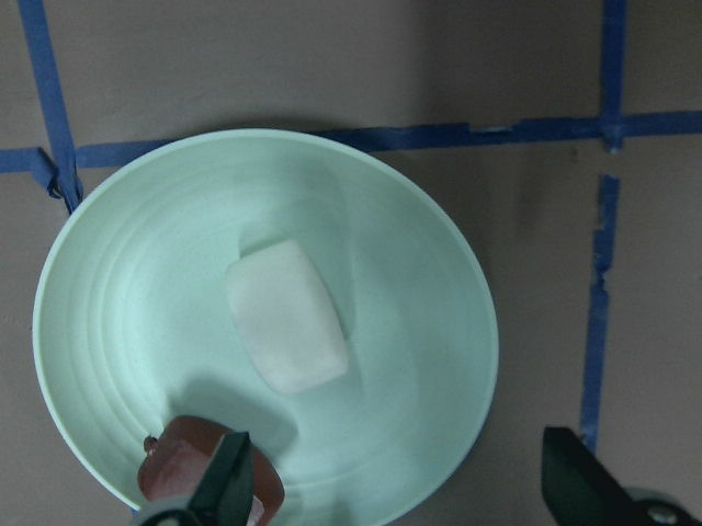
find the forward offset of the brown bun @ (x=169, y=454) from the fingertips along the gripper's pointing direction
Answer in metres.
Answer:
0.054
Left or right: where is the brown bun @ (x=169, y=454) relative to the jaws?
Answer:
left
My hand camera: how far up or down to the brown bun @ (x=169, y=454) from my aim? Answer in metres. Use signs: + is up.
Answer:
-0.030
